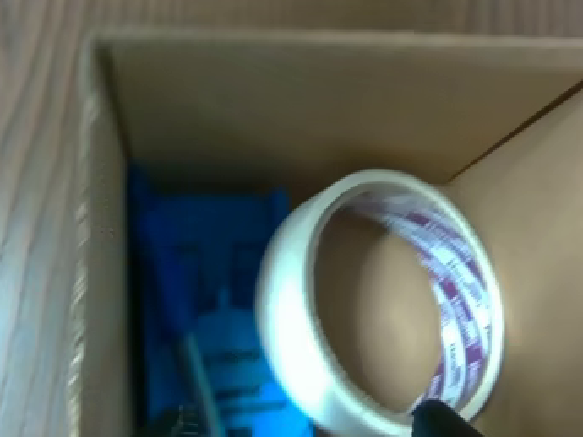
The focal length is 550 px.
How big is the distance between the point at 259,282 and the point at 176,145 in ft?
0.165

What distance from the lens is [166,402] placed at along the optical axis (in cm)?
16.4

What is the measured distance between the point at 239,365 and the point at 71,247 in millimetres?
79

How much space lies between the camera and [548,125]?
0.175 meters

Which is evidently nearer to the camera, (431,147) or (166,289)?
(166,289)

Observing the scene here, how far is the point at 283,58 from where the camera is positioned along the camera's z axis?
13.3 cm

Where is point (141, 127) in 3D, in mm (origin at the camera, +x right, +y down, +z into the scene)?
(-43, -26, 158)

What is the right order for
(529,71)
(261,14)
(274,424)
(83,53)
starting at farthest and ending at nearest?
(261,14), (274,424), (529,71), (83,53)

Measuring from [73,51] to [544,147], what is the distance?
0.597ft

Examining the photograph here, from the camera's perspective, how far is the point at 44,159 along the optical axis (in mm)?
210

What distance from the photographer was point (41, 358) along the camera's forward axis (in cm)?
19.0

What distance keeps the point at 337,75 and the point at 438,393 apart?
12.2 cm

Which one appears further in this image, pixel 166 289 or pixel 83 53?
pixel 166 289

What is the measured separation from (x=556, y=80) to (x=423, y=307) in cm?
10.2

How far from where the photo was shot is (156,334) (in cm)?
16.9

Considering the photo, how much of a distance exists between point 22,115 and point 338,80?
0.134m

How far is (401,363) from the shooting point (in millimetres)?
211

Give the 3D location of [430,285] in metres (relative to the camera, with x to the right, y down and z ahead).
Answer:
(0.057, 0.028, 0.222)

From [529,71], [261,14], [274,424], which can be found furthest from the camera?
[261,14]

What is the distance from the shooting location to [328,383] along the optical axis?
0.518ft

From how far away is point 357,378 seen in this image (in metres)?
0.206

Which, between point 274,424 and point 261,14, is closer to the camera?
point 274,424

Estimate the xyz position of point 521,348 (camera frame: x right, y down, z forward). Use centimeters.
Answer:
(8.0, 4.5, 18.7)
